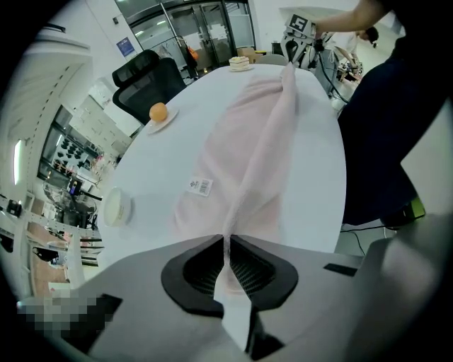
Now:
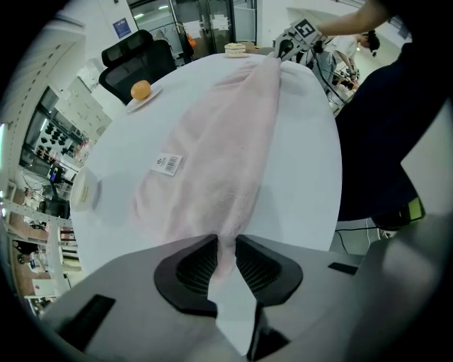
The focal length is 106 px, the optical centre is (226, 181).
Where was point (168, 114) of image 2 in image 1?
[192, 138]
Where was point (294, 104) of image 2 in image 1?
[304, 120]
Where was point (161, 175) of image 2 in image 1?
[196, 196]
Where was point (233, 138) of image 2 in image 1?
[255, 162]
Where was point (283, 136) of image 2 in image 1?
[297, 155]
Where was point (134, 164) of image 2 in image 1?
[167, 185]
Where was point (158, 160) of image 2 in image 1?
[191, 183]
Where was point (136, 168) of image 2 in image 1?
[170, 189]
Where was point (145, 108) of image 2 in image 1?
[166, 130]
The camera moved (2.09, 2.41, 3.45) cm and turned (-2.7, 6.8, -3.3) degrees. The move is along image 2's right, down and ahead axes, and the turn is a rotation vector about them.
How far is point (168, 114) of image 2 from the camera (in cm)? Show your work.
Same point in image 1: (192, 138)
Lens distortion: too large to triangulate
Estimated depth ≈ 19.9 cm
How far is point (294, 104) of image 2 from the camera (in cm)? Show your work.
Same point in image 1: (304, 120)
Lens distortion: too large to triangulate
Estimated depth ≈ 18.1 cm
